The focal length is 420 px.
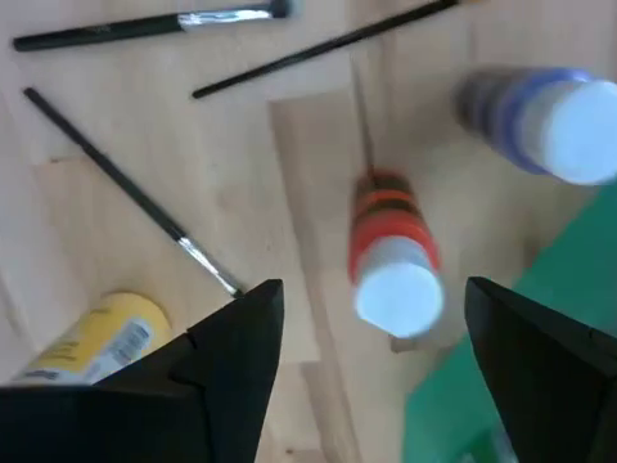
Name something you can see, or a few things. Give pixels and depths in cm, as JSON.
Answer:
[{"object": "orange paint bottle", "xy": [388, 257], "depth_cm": 12.6}, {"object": "purple bottle", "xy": [553, 118], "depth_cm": 10.1}]

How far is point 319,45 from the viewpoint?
0.191 metres

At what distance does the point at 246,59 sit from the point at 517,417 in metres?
0.182

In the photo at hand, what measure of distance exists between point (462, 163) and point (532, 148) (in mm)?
96

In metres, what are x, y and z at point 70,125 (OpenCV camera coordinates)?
(-0.119, -0.054, 0.219)

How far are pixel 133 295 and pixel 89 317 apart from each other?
26 mm

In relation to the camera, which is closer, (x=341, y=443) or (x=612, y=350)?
(x=612, y=350)

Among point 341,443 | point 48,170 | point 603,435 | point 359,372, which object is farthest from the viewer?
point 341,443

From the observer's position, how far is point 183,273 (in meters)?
0.245

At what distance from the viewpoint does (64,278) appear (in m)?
0.255

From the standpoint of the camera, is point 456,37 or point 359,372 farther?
point 359,372

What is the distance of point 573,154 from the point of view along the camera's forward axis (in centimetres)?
10.2

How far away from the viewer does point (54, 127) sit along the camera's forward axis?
222 millimetres

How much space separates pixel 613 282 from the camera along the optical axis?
154 millimetres

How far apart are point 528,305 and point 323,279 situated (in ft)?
0.517

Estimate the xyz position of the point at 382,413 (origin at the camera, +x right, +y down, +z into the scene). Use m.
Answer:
(0.048, 0.118, 0.267)

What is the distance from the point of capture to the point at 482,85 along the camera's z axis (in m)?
0.162

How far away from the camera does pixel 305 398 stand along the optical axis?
26.9 cm
